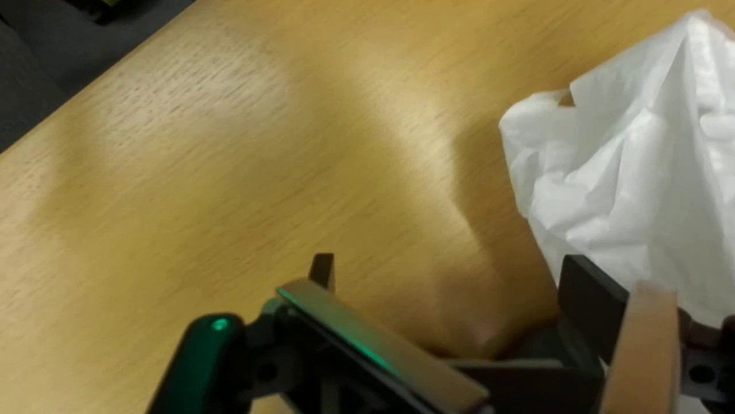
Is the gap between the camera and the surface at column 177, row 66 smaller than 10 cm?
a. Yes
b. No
b
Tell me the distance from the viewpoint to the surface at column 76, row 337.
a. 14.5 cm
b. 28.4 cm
b
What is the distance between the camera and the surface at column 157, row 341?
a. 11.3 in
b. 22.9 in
a
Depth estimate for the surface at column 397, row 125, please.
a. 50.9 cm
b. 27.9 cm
b
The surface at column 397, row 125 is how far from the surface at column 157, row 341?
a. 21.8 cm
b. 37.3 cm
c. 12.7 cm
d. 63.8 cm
a
